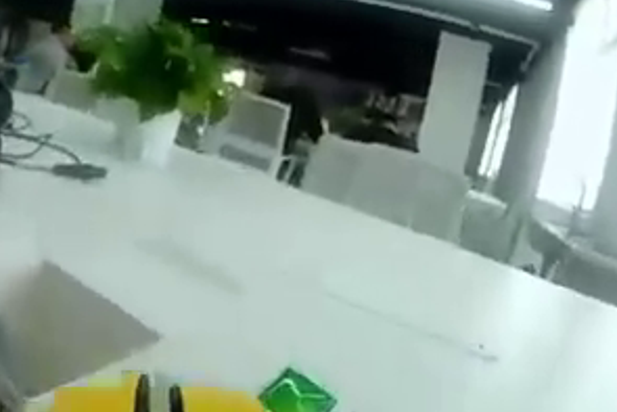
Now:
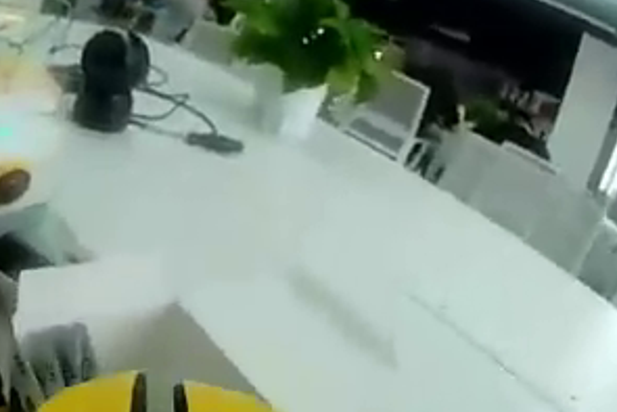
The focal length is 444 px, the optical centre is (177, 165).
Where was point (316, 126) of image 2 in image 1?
[179, 151]
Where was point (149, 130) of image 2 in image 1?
[18, 167]
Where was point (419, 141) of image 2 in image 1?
[287, 157]
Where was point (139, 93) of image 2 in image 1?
[6, 136]
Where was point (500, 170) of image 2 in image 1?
[370, 169]
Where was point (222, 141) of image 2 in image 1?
[87, 169]
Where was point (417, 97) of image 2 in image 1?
[278, 116]
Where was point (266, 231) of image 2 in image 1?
[134, 235]
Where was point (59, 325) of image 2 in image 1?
out of view
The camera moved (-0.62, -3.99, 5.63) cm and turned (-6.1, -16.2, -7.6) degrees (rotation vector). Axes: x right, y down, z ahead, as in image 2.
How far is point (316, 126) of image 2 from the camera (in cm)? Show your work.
Match in image 1: (179, 151)
Lens distortion: too large to triangulate
Depth by eye ≈ 111.6 cm
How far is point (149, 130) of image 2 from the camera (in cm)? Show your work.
Match in image 1: (18, 167)
Lens distortion: too large to triangulate
Depth by eye ≈ 66.1 cm
